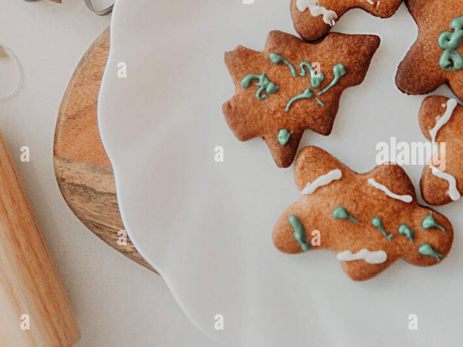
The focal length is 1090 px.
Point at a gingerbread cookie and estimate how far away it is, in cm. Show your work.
Location: (361, 217)
Opposite edges: (297, 201), (452, 242)
Size in pixels = sqrt((452 - 297)^2 + (242 - 201)^2) = 160 px
Real size ≈ 7.1 cm
Distance from the camera = focal length * real size / size in pixels = 1090 * 7.1 / 160 = 48.4 cm
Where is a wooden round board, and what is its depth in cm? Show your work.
Location: (89, 153)
Opposite edges: (92, 42), (107, 243)
Size in pixels = sqrt((107 - 92)^2 + (243 - 42)^2) = 202 px
Real size ≈ 9.5 cm
Distance from the camera = focal length * real size / size in pixels = 1090 * 9.5 / 202 = 51.3 cm
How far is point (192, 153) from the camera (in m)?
0.49
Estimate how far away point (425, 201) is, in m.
0.49
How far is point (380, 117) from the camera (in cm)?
49.4
